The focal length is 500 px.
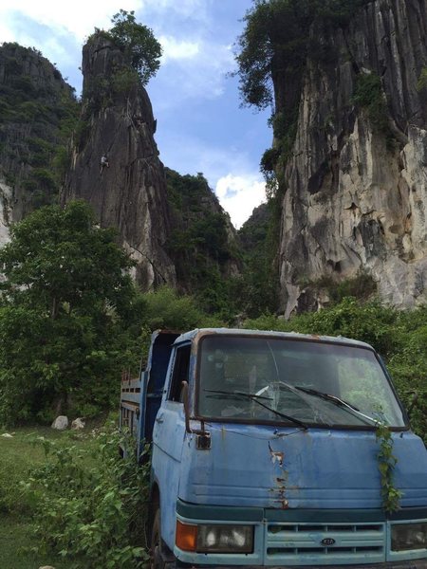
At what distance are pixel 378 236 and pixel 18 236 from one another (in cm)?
1732

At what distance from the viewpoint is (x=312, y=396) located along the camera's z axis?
3406 mm

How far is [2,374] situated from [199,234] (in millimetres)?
34322

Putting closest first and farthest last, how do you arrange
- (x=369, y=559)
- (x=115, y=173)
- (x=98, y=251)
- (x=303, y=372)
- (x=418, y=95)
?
1. (x=369, y=559)
2. (x=303, y=372)
3. (x=98, y=251)
4. (x=418, y=95)
5. (x=115, y=173)

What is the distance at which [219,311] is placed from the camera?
3969 centimetres

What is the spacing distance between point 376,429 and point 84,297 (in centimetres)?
1277

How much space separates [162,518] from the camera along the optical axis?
328 cm

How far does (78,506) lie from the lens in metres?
4.10

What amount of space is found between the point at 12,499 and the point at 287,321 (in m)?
21.6

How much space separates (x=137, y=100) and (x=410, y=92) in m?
24.9

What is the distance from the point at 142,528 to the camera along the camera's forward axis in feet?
13.4

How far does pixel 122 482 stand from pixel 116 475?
0.09m

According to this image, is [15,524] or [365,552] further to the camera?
[15,524]

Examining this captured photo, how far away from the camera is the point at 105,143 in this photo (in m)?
41.7

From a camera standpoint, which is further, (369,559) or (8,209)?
(8,209)

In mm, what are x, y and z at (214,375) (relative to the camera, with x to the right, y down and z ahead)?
(10, 617, 3412)

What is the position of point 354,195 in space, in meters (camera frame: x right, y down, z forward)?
(7.46, -4.70, 26.55)

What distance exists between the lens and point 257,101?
37.0 m

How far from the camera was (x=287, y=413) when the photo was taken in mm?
3221

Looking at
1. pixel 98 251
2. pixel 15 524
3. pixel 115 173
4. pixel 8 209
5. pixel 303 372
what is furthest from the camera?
pixel 8 209

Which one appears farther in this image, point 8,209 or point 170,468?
point 8,209

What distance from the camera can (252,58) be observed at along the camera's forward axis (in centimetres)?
3453

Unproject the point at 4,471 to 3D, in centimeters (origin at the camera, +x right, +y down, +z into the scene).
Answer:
(-268, 240, 642)
